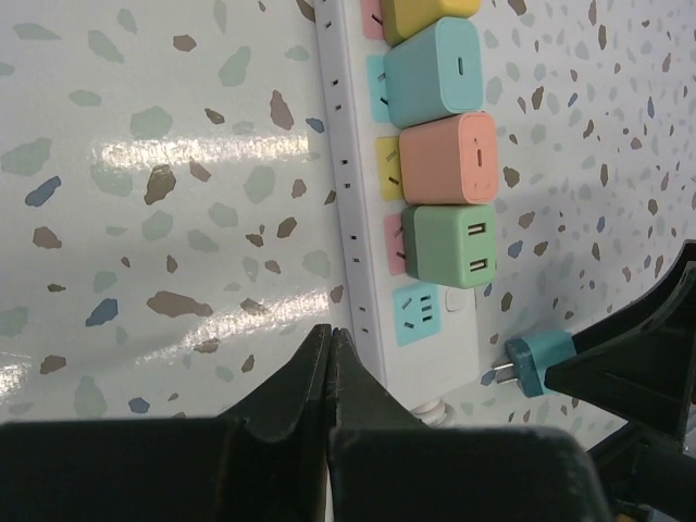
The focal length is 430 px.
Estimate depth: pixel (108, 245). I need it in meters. 0.193 meters.
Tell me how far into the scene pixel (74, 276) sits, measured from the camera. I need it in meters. 0.187 meters.
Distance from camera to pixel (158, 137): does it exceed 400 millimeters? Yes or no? No.
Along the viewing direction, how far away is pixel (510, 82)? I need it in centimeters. 31.6 centimeters.
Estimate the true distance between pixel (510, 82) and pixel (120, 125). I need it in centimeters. 26.7 centimeters.
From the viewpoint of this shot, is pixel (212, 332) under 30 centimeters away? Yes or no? Yes.
